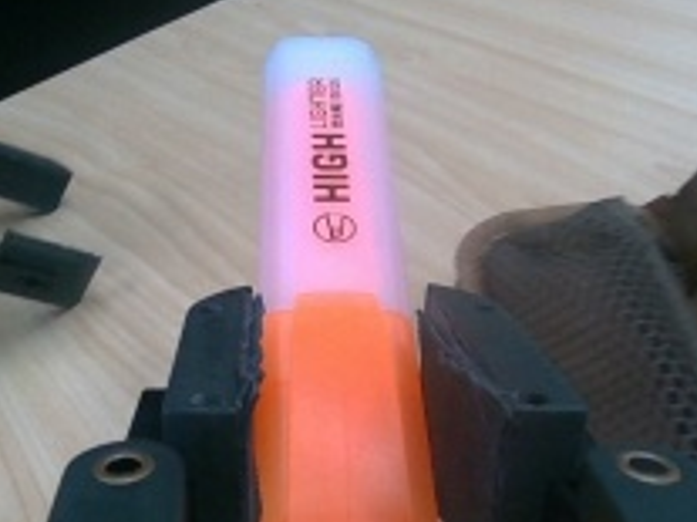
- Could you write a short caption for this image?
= A highlighter between the jaws of a robot gripper over a light wood-grain table.
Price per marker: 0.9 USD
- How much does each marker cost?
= Each marker costs 0.9 USD.
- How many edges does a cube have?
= A cube has 12 edges.
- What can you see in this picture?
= My gripper's dark jaws are on either side of a highlighter with an orange lower part and a pale pinkish upper part, above a light wood-grain table with a brownish-grey mesh item on the right.
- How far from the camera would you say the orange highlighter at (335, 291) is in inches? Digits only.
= 4.0
